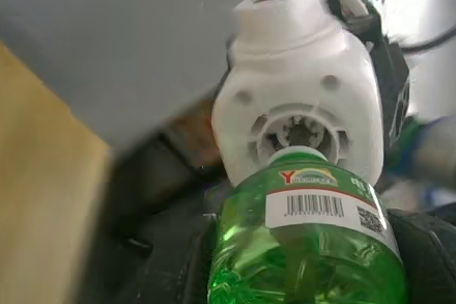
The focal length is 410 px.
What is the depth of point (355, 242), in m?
0.077
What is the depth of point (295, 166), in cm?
9.5
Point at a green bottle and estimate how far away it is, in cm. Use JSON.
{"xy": [307, 279], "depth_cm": 8.0}
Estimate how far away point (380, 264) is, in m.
0.078
